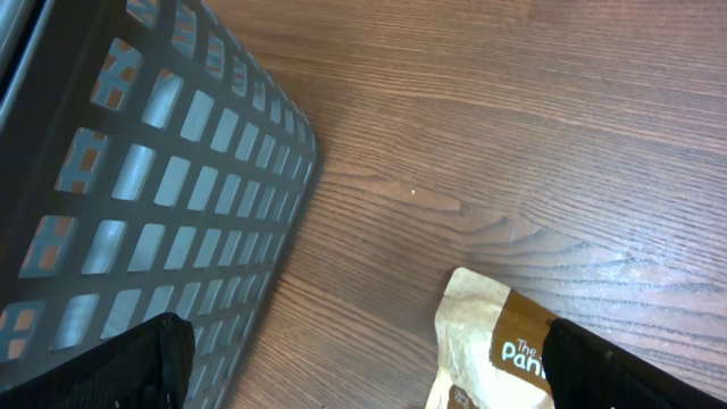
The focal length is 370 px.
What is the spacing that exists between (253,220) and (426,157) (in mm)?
164

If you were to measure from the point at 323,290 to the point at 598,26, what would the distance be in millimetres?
334

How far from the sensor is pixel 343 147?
1.208ft

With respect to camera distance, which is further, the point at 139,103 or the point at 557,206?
the point at 557,206

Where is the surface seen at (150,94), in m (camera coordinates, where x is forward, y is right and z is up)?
(0.159, -0.093, 0.048)

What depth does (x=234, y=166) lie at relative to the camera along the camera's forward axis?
0.752 feet

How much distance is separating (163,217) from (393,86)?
249 millimetres

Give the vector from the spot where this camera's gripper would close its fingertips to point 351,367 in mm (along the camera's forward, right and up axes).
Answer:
(239, -11, -113)

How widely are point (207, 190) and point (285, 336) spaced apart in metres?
0.20

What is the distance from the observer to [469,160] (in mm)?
325

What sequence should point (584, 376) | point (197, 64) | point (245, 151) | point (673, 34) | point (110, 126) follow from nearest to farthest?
point (584, 376) → point (110, 126) → point (197, 64) → point (245, 151) → point (673, 34)

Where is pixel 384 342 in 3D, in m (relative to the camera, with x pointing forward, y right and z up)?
(0.327, 0.018, -0.122)

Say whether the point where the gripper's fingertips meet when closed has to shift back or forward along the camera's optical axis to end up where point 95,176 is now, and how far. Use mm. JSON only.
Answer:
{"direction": "forward", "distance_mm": 52}

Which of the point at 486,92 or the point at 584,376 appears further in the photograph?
the point at 486,92

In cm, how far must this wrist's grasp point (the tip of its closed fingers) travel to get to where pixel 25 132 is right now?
12.7

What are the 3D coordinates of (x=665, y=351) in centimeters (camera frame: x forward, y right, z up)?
(25.9, 21.4, -10.4)

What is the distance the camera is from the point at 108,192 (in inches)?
6.13

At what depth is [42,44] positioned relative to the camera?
11.6 cm

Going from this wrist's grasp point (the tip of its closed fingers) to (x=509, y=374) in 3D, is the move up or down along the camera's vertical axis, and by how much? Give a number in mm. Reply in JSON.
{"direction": "down", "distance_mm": 82}

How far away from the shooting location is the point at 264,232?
0.950 ft

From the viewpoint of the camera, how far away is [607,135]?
292mm

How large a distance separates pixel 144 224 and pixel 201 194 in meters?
0.04

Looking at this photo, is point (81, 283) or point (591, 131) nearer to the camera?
point (81, 283)

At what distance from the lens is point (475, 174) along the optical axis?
32.1 cm

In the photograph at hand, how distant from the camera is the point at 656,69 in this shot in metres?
0.29

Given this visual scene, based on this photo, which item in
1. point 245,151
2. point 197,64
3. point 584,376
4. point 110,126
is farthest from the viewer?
point 245,151

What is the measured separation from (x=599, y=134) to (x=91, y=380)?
1.118 feet
